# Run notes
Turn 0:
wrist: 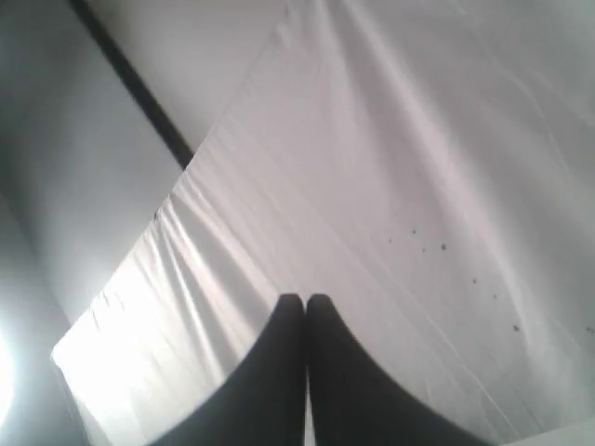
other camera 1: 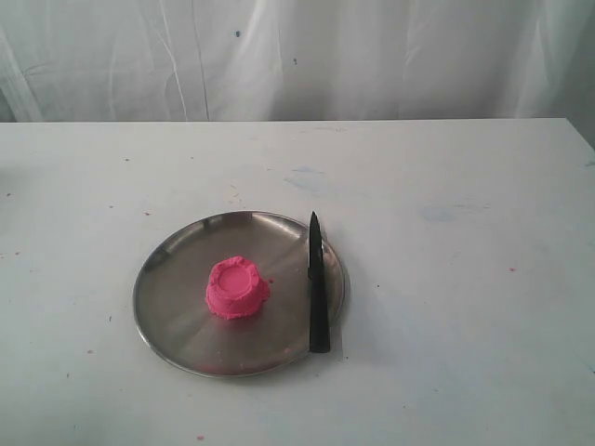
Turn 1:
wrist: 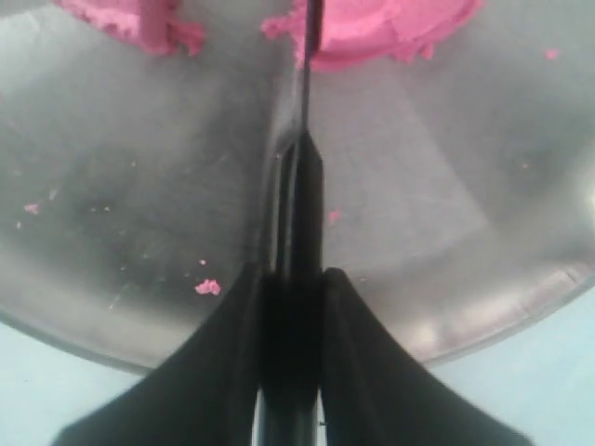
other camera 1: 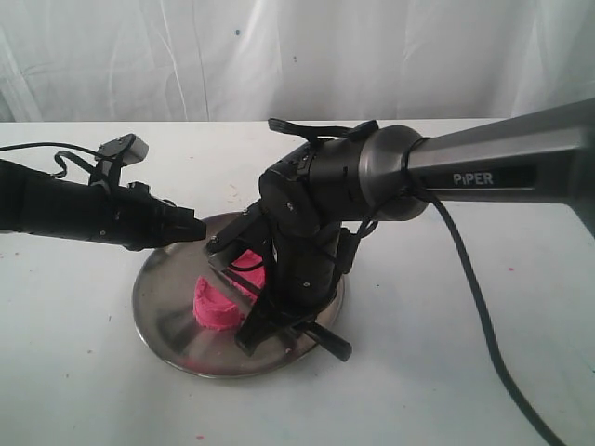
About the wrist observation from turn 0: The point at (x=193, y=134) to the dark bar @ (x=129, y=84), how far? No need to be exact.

26 cm

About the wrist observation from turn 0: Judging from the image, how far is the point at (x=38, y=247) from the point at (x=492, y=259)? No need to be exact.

157 cm

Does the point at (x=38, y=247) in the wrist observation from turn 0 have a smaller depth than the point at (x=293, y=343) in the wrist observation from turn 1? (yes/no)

no

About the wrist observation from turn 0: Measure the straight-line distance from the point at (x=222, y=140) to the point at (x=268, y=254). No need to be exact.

27 cm

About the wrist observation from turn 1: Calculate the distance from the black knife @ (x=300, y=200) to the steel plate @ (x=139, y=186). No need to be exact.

5 cm

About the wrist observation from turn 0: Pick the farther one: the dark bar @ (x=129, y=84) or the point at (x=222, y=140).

the dark bar @ (x=129, y=84)

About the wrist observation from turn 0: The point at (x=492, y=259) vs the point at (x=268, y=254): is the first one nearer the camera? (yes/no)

yes

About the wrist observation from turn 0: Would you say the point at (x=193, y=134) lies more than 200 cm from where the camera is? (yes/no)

no

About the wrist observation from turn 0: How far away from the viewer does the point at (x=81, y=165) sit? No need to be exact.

142 cm

